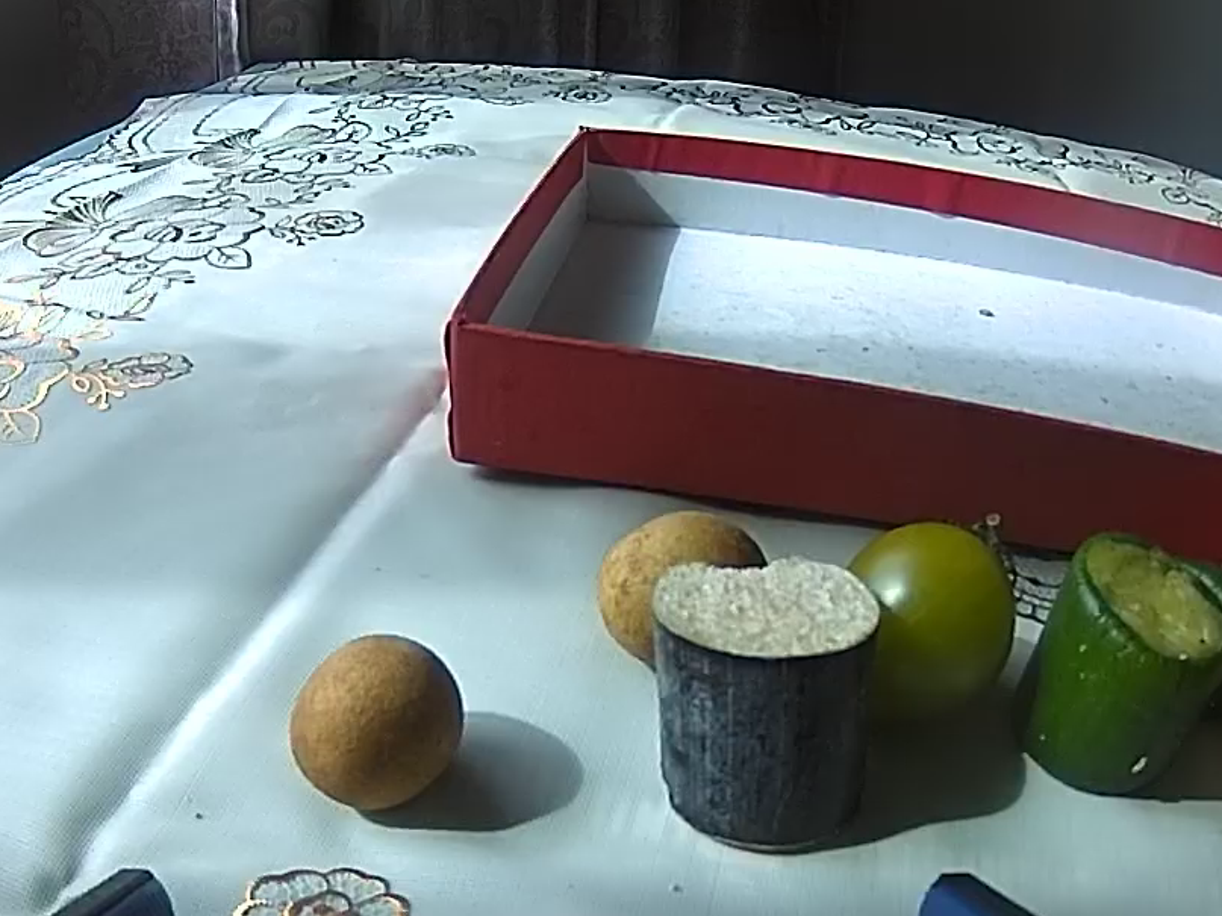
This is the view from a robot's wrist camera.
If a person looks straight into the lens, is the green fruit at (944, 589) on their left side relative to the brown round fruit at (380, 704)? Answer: yes
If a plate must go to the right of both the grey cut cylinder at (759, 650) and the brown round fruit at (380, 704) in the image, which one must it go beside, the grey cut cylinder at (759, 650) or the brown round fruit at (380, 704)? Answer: the grey cut cylinder
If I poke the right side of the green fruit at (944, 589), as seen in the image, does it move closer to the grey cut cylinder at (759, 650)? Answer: yes
